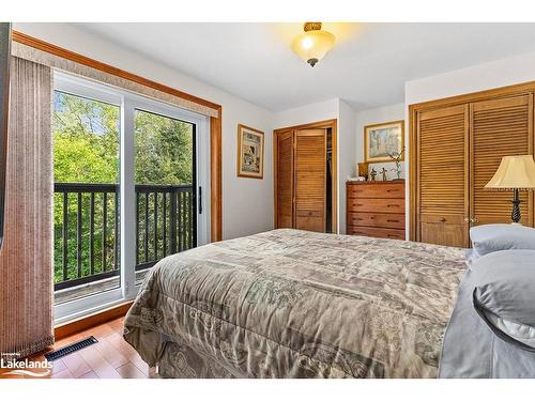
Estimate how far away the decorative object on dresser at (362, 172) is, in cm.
381.4
